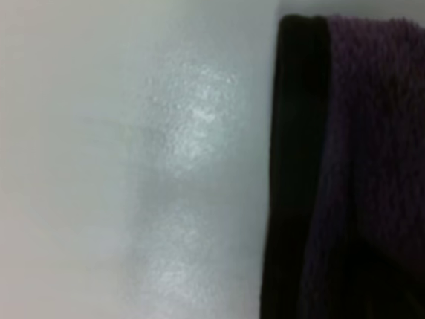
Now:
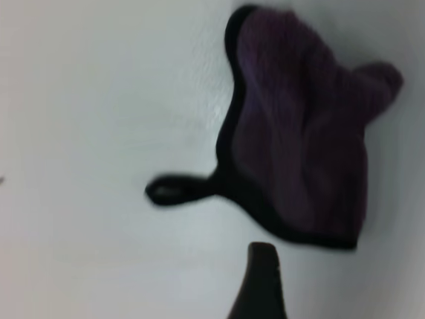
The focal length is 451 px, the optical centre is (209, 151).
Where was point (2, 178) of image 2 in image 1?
out of view
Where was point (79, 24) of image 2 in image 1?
out of view
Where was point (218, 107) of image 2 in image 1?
[195, 144]
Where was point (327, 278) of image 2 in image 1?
out of view
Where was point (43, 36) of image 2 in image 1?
out of view
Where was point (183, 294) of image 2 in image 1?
out of view
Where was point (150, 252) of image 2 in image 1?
out of view
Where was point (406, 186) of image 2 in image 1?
out of view
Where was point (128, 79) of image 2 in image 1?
[0, 84]
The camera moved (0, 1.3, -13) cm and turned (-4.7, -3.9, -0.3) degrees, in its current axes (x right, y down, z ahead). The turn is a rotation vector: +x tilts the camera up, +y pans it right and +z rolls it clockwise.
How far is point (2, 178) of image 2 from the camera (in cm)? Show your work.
Same point in image 1: out of view, so can't triangulate
Depth by eye ≈ 27.4 cm
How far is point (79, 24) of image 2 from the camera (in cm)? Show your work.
Same point in image 1: out of view, so can't triangulate
Depth by eye ≈ 23.5 cm
